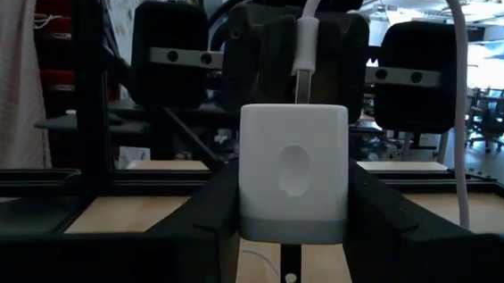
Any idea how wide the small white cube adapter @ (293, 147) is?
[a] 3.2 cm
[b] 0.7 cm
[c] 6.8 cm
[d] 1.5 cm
[a]
